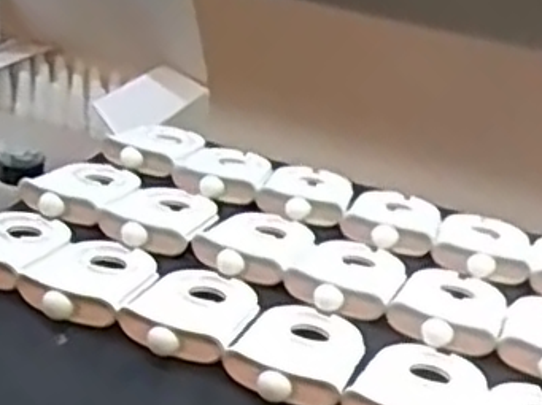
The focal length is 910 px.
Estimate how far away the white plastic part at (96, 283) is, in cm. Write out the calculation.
Edge pixels: (25, 268), (145, 289)
Real size ≈ 6.7 cm
Size in the image = √((145 - 25)² + (289 - 268)²) = 122 px
Depth = focal length · real size / size in the image = 910 · 6.7 / 122 = 50.0 cm
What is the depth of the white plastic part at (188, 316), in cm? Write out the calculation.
Edge pixels: (117, 313), (258, 313)
Real size ≈ 7.5 cm
Size in the image = 258 - 117 = 141 px
Depth = focal length · real size / size in the image = 910 · 7.5 / 141 = 48.4 cm
